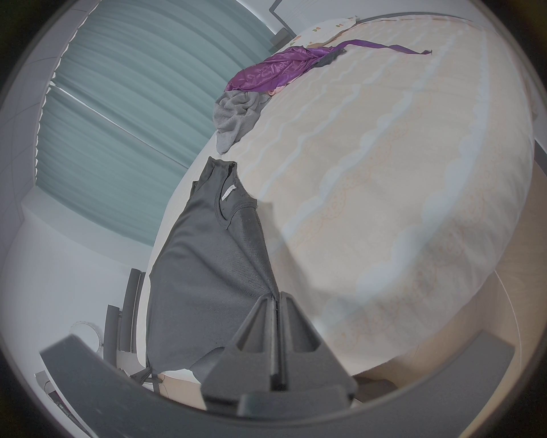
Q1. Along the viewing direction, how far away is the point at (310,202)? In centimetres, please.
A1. about 12.9 centimetres

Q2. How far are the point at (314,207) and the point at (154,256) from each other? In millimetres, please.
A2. about 928 millimetres

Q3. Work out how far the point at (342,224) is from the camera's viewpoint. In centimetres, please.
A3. about 10.0 centimetres

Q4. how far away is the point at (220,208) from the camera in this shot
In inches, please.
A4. about 9.4 inches

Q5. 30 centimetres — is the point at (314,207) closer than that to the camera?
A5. yes

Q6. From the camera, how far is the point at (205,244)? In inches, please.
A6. about 8.7 inches

